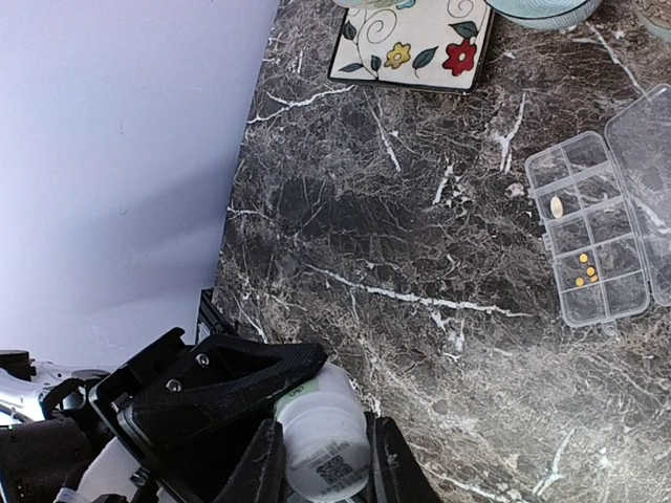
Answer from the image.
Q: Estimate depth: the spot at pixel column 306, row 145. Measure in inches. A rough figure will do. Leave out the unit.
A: 18
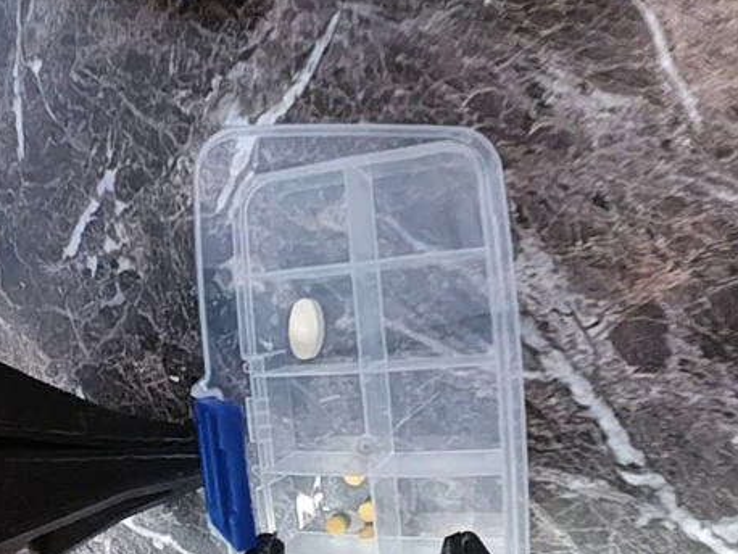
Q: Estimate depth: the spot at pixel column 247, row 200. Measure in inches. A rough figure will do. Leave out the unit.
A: 6
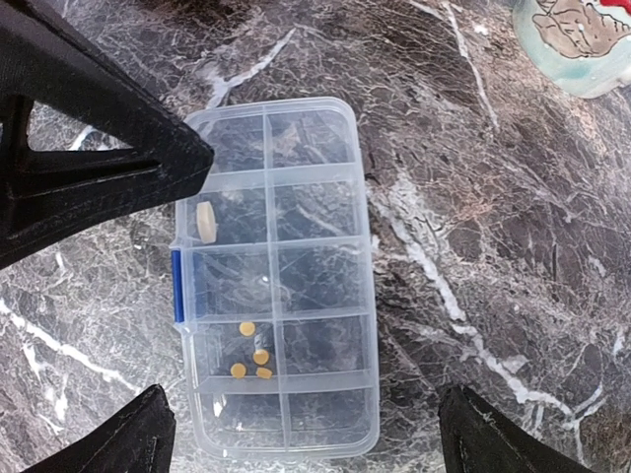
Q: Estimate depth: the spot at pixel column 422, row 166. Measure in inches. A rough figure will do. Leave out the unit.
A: 5
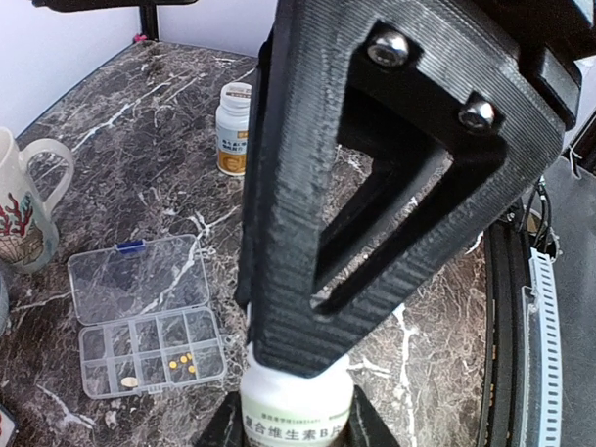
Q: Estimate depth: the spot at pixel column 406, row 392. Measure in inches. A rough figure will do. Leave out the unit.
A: 11
